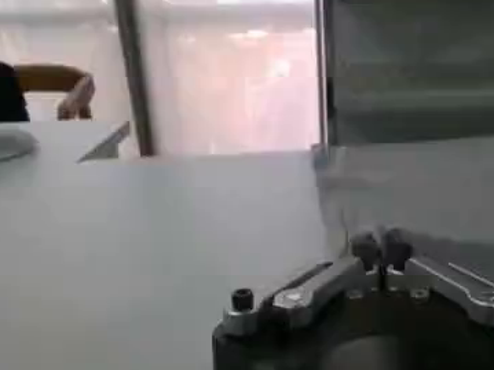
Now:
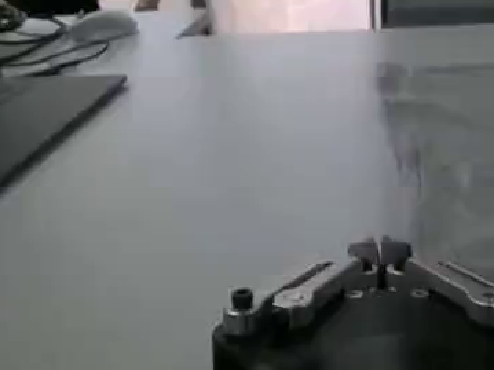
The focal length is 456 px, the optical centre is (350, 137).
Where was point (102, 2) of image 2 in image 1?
[28, 96]
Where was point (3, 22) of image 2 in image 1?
out of view
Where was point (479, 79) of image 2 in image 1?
[430, 227]
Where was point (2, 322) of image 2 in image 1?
out of view
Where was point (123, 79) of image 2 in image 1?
out of view
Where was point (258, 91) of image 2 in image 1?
[157, 249]
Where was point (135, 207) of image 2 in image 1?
out of view
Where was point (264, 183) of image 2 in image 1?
out of view
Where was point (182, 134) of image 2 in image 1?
[31, 333]
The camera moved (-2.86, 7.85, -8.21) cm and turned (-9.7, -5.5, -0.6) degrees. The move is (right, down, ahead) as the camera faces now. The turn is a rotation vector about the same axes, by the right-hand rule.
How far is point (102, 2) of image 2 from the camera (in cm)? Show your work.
Same point in image 1: (28, 96)
Lens distortion: small
Without the rotation = (28, 96) rotated by (9.7, 5.5, 0.6) degrees = (82, 18)
Parallax in x = 82 − 102 = -20 px
Pixels from centre = 82 − 350 = -268 px
Depth = (focal length × move right − pixels from centre × move ahead) / parallax = (456 × (-2.86) − (-268) × (-8.21)) / (-20) = (-1304.16 − 2200.28) / (-20) = -3504.44 / (-20) = 175.2 cm
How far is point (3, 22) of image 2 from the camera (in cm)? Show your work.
Same point in image 1: out of view, so can't triangulate
Estimated depth ≈ 76.9 cm
